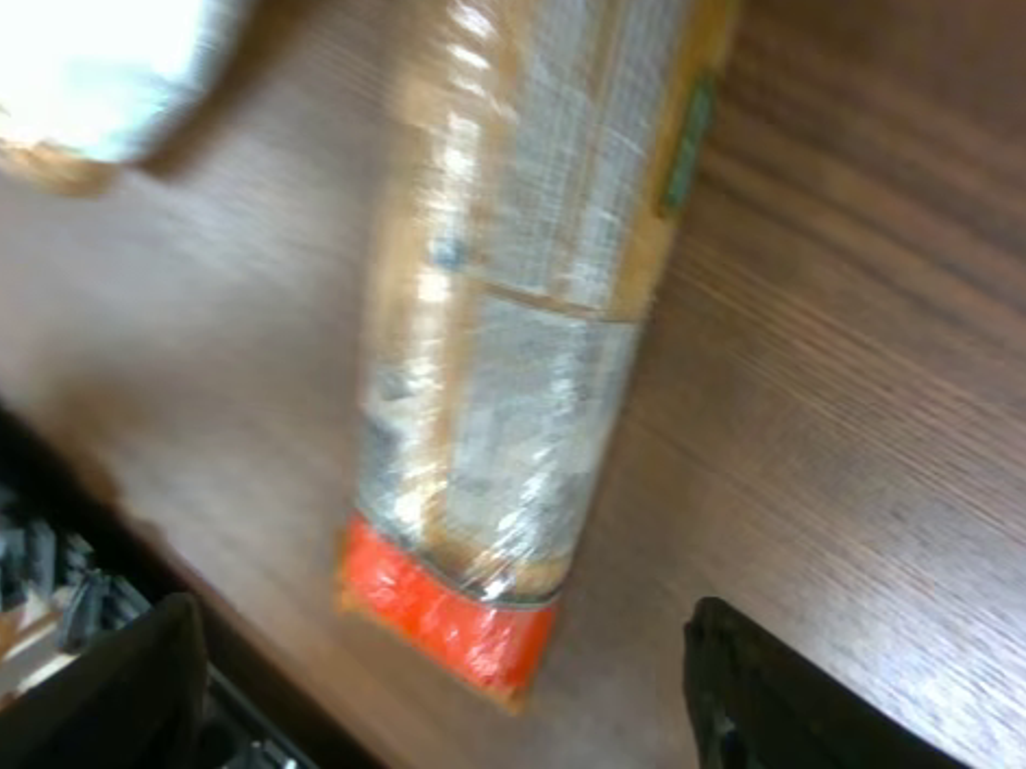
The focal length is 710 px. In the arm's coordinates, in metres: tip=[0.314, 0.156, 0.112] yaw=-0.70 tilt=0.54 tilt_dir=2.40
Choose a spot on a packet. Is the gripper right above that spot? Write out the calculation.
Packet: at (513, 356)
Spot straight below the gripper: (677, 348)
Error right in the picture ≈ -0.031 m
Error up in the picture ≈ 0.004 m
Picture right, in the arm's axes = (cos(yaw), sin(yaw)) = (cos(-0.70), sin(-0.70)) = (0.765, -0.644)
Picture up, in the arm's axes = (-sin(yaw), cos(yaw)) = (0.644, 0.765)
Move = error right × picture right + error up × picture up = -0.031 × (0.765, -0.644) + 0.004 × (0.644, 0.765) = (-0.021, 0.023) m
Target = tip + move = (0.314, 0.156) + (-0.021, 0.023) = (0.293, 0.179) m
Distance to move = √((-0.021)² + 0.023²) = 0.031 m
Lined up (within 0.02 m)? 0.031 ≥ 0.02, so no
